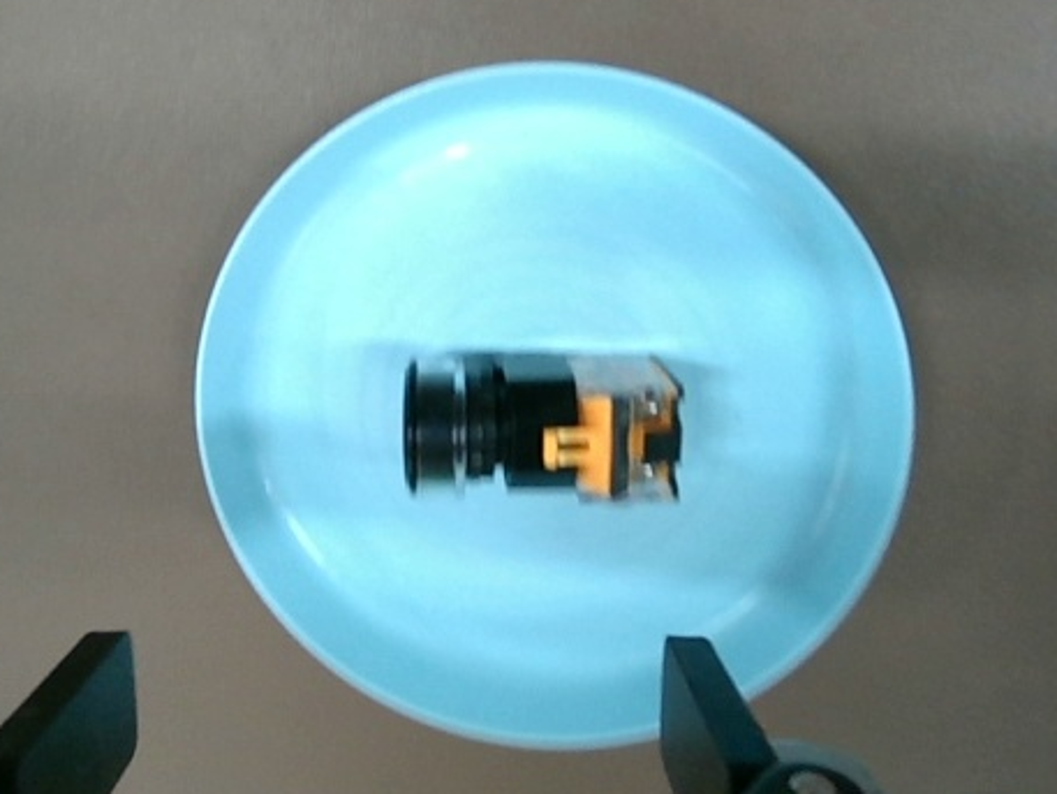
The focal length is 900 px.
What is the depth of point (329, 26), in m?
0.235
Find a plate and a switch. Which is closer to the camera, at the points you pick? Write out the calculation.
Plate: pixel (403, 197), depth ≈ 23.6 cm
Switch: pixel (544, 431), depth ≈ 21.1 cm
Comparison: 21.1 < 23.6
Closer to the camera: switch
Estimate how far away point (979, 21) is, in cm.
21.4
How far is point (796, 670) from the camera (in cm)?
26.0
